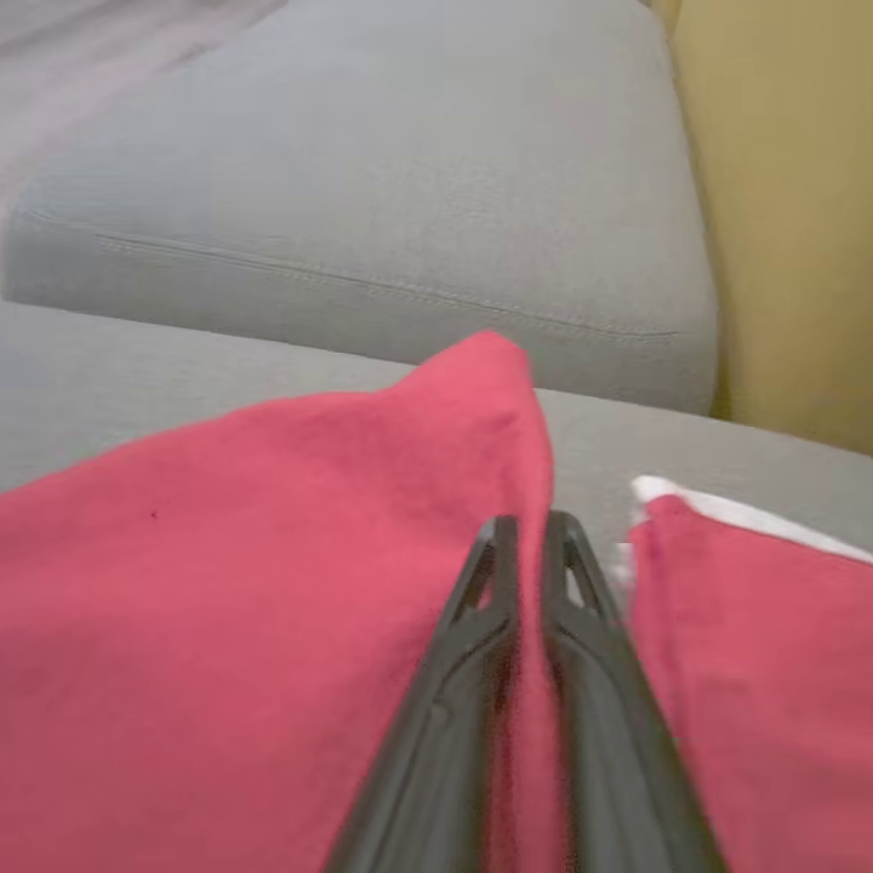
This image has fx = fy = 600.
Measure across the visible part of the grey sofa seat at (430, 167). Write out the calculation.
Actual size ≈ 49.0 cm
Edges: (108, 115), (699, 212)
Apparent size = √((699 - 108)² + (212 - 115)²) = 599 px
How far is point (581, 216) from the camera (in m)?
0.456
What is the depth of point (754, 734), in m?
0.151
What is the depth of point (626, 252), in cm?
44.3
